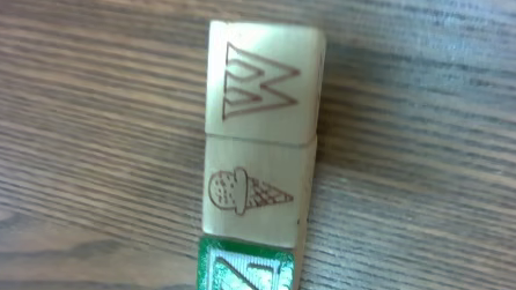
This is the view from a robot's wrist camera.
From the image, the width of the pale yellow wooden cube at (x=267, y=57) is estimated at 3.1 cm.
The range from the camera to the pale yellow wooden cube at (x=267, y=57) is 9.7 cm.
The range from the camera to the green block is 11.3 cm.
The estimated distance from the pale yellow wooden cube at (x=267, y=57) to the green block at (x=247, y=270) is 6.2 cm.
